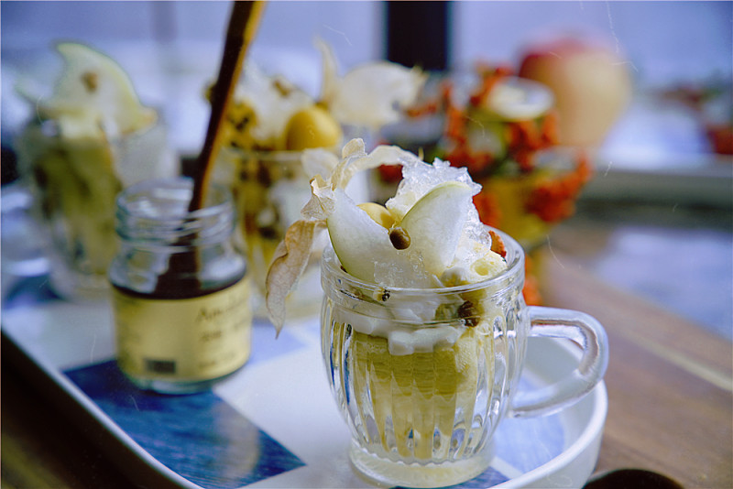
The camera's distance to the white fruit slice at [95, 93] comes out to 45.9 cm.
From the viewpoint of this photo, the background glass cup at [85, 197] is 47.2 cm away.
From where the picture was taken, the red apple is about 66.2 cm away.
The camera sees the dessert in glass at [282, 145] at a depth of 45.5 cm.
